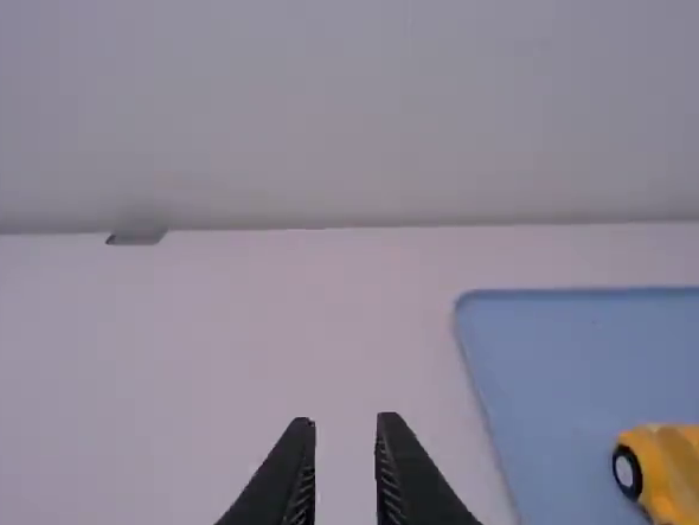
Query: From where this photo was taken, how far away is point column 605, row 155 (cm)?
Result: 56.8 centimeters
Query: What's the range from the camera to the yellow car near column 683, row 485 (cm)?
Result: 23.8 centimeters
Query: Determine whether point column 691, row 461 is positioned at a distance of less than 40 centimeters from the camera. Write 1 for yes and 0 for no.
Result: 1
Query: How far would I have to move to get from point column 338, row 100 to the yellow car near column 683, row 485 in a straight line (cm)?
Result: 45.7 centimeters
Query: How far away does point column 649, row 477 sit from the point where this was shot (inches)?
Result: 10.1 inches
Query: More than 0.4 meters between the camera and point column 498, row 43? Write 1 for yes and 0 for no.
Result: 1
